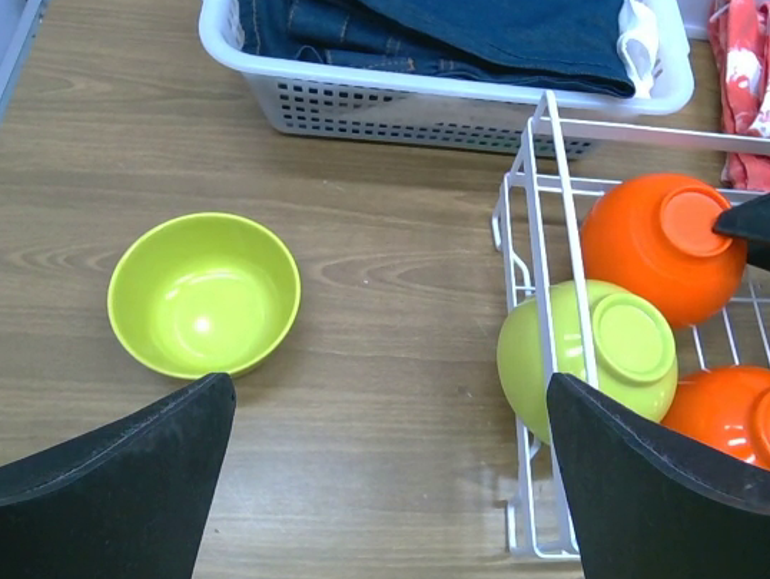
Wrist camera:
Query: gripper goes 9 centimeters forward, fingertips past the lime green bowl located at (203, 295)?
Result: nope
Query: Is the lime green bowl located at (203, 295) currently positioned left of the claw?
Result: yep
